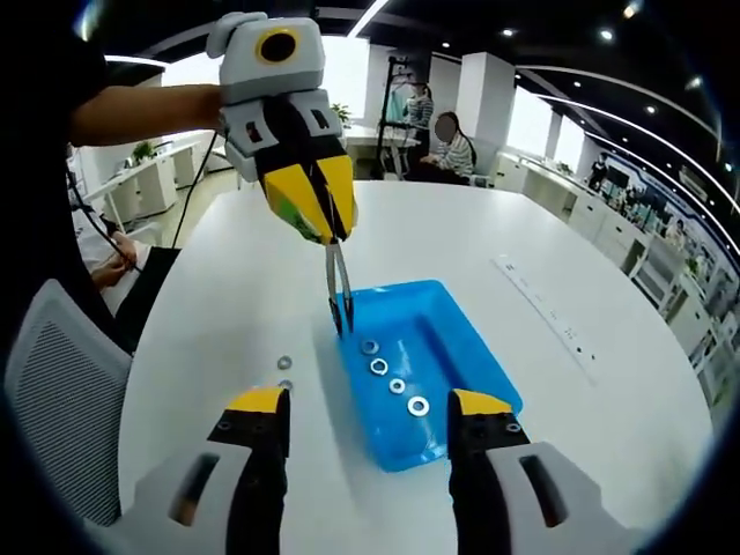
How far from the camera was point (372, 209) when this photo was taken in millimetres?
534

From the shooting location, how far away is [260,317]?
0.268 meters

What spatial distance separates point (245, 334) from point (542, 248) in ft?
2.088

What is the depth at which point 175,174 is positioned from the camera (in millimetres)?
2593

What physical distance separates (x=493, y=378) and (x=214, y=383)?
26.3 cm

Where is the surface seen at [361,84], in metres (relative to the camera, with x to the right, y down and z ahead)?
(-0.162, -3.205, 3.002)

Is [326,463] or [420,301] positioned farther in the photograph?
[420,301]

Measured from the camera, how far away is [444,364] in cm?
23.6

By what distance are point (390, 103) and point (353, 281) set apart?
1769 mm

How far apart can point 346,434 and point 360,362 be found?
0.247 feet

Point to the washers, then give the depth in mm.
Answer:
(396, 385), 216 mm

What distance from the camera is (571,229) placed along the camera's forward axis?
674mm

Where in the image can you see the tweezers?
[332, 264]

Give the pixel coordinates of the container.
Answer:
(463, 348)

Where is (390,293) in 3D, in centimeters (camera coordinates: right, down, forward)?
(2.0, 1.1, 25.3)

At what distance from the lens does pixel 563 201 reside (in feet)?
7.722

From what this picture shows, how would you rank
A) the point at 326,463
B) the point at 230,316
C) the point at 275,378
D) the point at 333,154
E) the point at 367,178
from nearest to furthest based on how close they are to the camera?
the point at 333,154 → the point at 326,463 → the point at 275,378 → the point at 230,316 → the point at 367,178

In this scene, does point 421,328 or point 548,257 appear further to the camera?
point 548,257

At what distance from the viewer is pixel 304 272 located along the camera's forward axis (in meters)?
0.341

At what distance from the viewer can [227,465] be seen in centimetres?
4.7
